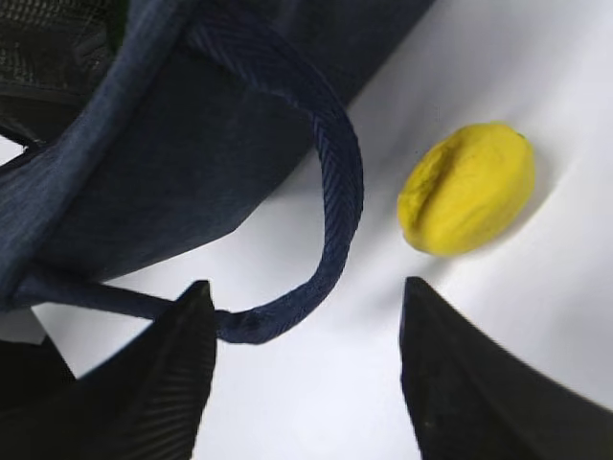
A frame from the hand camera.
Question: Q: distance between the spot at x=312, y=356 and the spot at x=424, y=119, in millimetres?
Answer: My estimate is 168 mm.

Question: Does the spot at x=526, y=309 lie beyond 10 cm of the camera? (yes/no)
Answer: yes

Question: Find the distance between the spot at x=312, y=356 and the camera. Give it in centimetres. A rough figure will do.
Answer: 31 cm.

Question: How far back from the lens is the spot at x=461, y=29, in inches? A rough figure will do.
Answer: The spot at x=461, y=29 sits about 11 in away.

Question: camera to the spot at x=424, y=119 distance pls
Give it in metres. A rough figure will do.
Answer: The spot at x=424, y=119 sits about 0.29 m away.

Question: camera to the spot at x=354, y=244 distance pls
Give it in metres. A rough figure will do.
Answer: Around 0.30 m.

